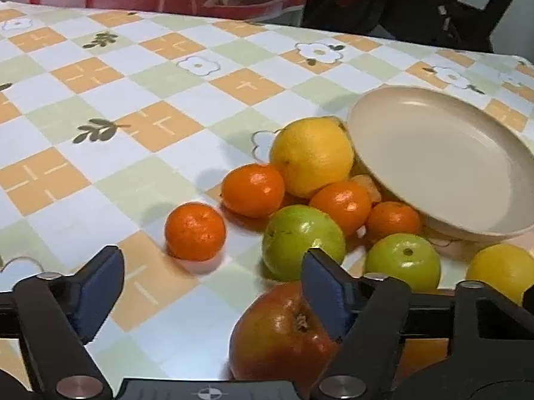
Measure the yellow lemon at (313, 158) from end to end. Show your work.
Physical size ≈ 4.7 cm
Edges: (294, 121), (327, 184)
Apparent size = √((327 − 294)² + (184 − 121)²) = 71 px
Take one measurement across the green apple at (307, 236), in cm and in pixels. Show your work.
Physical size ≈ 4.6 cm
Edges: (262, 255), (337, 225)
Apparent size = √((337 − 262)² + (255 − 225)²) = 81 px
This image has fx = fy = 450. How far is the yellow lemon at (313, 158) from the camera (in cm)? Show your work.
Depth = focal length × physical size ÷ apparent size = 450 × 4.7 ÷ 71 = 29.8 cm
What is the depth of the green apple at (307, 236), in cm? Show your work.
Depth = focal length × physical size ÷ apparent size = 450 × 4.6 ÷ 81 = 25.6 cm
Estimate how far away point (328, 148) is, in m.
0.289
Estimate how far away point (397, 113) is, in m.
0.393
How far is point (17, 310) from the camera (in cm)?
8.5
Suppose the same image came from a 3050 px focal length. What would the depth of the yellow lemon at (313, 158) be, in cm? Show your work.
Depth = focal length × physical size ÷ apparent size = 3050 × 4.7 ÷ 71 = 201.9 cm
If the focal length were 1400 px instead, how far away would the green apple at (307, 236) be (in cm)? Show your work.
Depth = focal length × physical size ÷ apparent size = 1400 × 4.6 ÷ 81 = 79.5 cm
